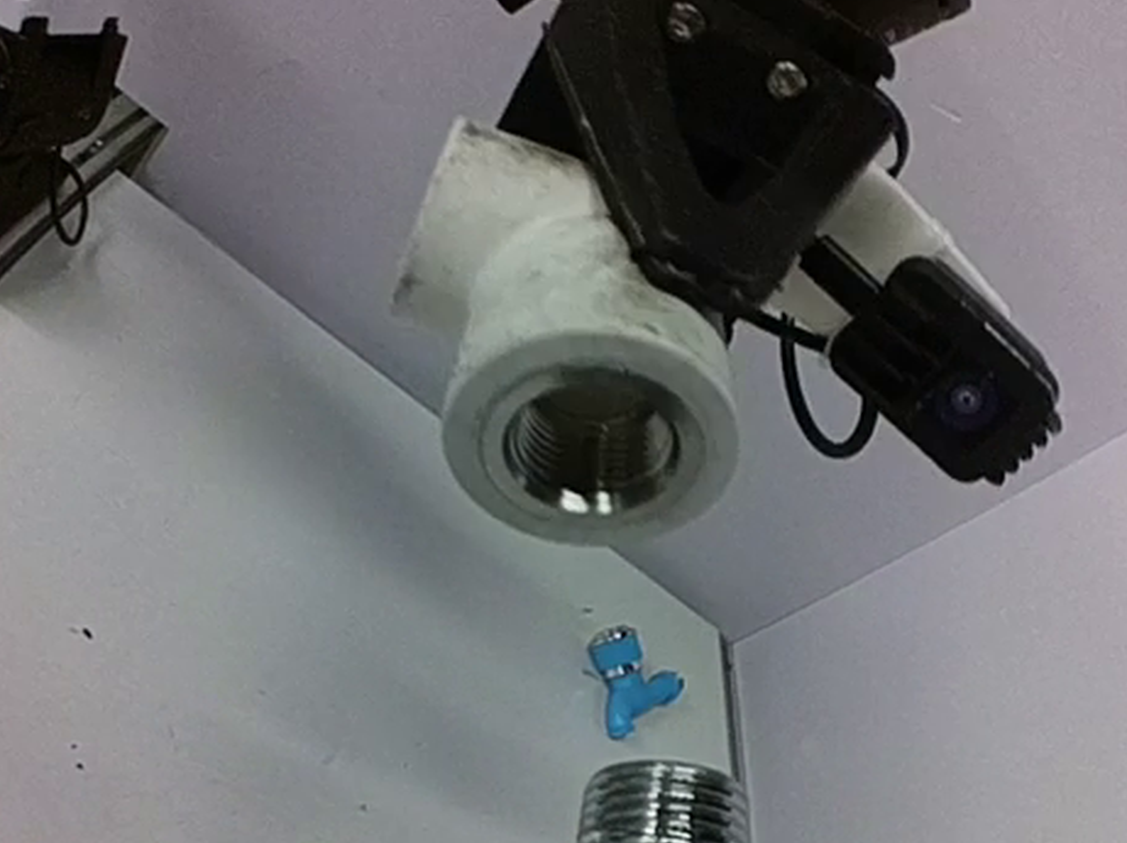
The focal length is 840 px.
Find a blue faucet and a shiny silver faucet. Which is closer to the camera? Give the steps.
Blue faucet: pixel (617, 646), depth ≈ 66.1 cm
Shiny silver faucet: pixel (666, 827), depth ≈ 8.4 cm
Depths: 8.4 < 66.1
Closer: shiny silver faucet
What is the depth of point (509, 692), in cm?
58.1
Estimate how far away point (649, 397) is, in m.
0.100
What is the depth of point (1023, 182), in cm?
53.9
